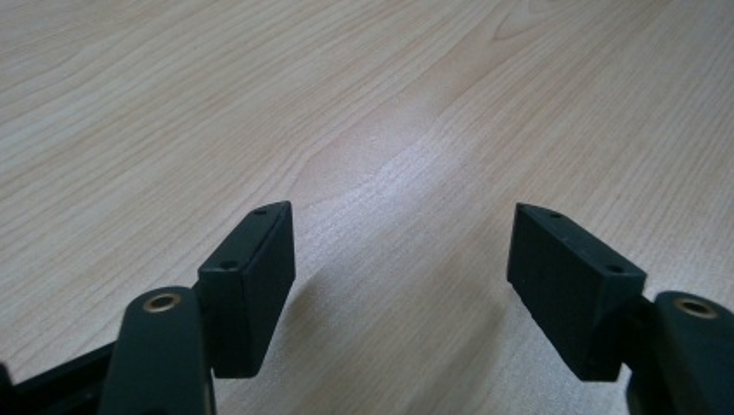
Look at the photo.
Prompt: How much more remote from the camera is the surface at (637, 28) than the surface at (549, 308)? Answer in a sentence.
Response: Along the depth axis, the surface at (637, 28) lies beyond the surface at (549, 308) by 9.7 cm.

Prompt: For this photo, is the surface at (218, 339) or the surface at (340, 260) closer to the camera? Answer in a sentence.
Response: Checking the surface at (218, 339) against the surface at (340, 260), the one with less depth is the surface at (218, 339).

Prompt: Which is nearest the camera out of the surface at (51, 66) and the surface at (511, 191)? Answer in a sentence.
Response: Between the surface at (51, 66) and the surface at (511, 191), the one closer to the camera is the surface at (511, 191).

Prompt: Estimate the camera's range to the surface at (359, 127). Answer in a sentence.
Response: The range from the camera to the surface at (359, 127) is 14.4 cm.

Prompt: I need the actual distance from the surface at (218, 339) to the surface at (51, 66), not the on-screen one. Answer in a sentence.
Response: The straight-line distance between the surface at (218, 339) and the surface at (51, 66) is 16.5 cm.

